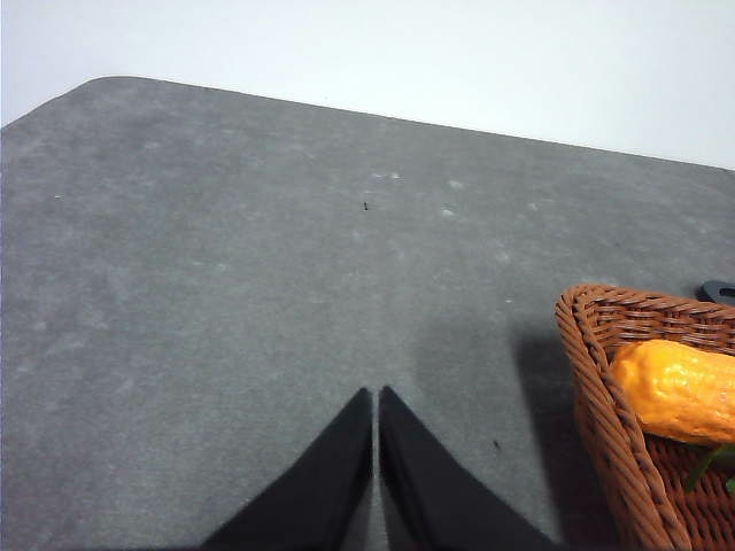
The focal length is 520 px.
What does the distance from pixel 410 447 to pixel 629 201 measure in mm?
587

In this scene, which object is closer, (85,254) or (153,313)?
(153,313)

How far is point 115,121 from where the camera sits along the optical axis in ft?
1.818

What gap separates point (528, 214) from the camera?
0.526m

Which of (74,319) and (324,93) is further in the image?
(324,93)

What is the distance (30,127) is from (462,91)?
0.506 meters

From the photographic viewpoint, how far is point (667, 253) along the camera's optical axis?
50.0 cm

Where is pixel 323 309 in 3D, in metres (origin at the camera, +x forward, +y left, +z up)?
(0.345, 0.039, -0.023)

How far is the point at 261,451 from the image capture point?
0.814ft

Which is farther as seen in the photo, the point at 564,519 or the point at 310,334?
the point at 310,334

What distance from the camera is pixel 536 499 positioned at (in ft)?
0.820

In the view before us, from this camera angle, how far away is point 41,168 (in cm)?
44.2

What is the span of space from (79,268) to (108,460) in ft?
0.519

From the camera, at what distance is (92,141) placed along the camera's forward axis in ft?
1.646

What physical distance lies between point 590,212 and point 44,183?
0.510 metres

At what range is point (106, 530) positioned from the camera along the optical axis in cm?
20.6

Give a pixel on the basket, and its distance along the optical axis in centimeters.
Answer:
(609, 390), 22.3 centimeters

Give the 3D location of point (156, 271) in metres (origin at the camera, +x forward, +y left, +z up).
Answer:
(0.350, 0.150, 0.002)
